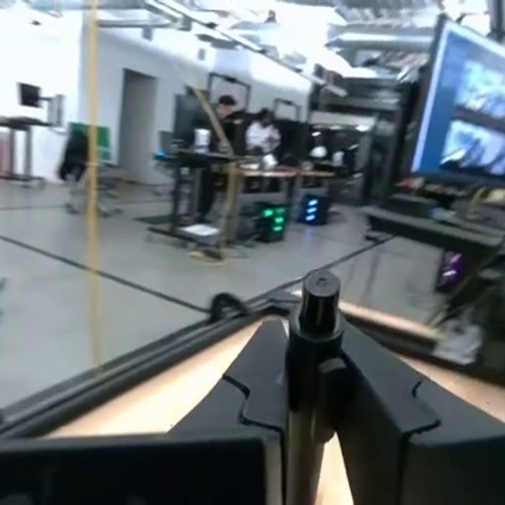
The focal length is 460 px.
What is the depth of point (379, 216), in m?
1.356
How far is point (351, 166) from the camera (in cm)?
578.6
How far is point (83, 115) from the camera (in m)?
5.822
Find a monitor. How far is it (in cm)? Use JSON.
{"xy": [488, 90], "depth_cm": 132.2}
